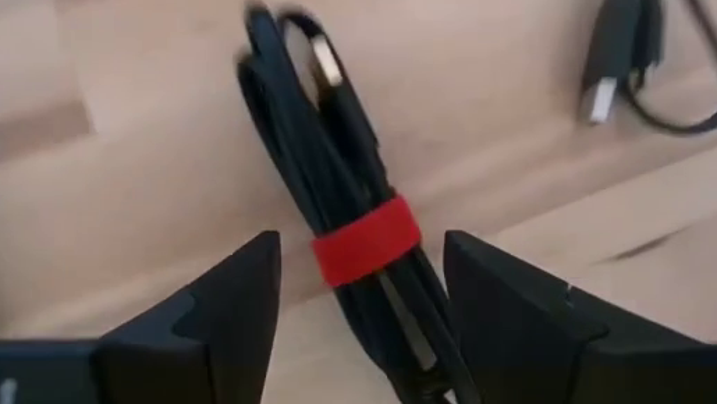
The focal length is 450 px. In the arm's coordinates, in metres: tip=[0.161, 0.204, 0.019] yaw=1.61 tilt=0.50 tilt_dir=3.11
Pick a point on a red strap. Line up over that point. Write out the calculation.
Red strap: pixel (362, 241)
Where the gripper would land: (362, 253)
Gap right in the picture ~ 0.000 m
Gap up in the picture ~ 0.003 m
Picture right, in the arm's axes = (cos(yaw), sin(yaw)) = (cos(1.61), sin(1.61)) = (-0.039, 0.999)
Picture up, in the arm's axes = (-sin(yaw), cos(yaw)) = (-0.999, -0.039)
Move = gap right * picture right + gap up * picture up = 0.000 * (-0.039, 0.999) + 0.003 * (-0.999, -0.039) = (-0.003, 0.000) m
New position = tip + move = (0.161, 0.204) + (-0.003, 0.000) = (0.158, 0.204) m
Distance to move = sqrt((-0.003)**2 + 0.000**2) = 0.003 m
Already lined up (within 0.02 m)? 0.003 < 0.02, so yes
